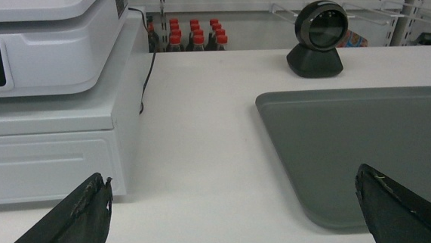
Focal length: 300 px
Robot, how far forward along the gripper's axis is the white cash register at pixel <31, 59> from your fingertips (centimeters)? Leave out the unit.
15.2

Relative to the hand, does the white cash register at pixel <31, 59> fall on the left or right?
left

